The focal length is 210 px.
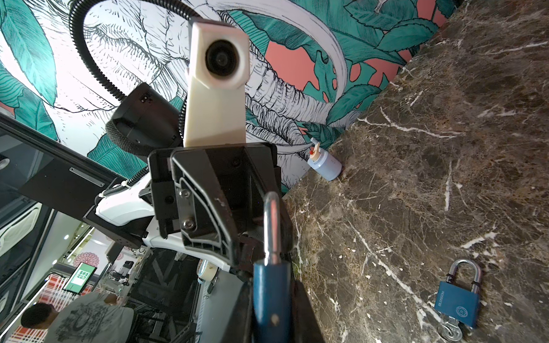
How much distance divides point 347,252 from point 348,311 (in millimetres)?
98

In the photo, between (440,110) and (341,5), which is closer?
(440,110)

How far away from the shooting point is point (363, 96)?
659mm

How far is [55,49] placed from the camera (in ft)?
1.687

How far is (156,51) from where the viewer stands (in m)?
0.539

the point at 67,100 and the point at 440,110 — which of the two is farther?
the point at 67,100

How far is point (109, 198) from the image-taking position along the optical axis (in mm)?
369

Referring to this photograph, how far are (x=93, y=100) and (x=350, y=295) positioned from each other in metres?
0.790

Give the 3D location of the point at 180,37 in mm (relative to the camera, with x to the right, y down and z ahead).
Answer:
(-243, -324, 533)

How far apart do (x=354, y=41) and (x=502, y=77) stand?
33.6cm

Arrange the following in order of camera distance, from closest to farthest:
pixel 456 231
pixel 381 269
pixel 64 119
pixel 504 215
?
pixel 504 215, pixel 456 231, pixel 381 269, pixel 64 119

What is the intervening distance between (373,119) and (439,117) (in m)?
0.166

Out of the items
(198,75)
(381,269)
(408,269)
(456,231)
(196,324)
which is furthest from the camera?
(196,324)

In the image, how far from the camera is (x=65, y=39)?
506 mm

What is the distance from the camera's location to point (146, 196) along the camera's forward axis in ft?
0.946

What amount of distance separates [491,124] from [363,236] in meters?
0.262

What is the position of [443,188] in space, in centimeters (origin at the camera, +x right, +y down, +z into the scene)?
(27.2, 2.6, 34.1)

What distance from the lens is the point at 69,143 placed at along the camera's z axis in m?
0.629

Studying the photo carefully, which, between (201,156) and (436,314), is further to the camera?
(436,314)

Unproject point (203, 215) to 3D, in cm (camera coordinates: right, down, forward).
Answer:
(-4.9, 2.9, 14.2)

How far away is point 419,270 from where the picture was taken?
311mm

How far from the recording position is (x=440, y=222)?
32.0 centimetres

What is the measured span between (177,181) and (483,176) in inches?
15.93
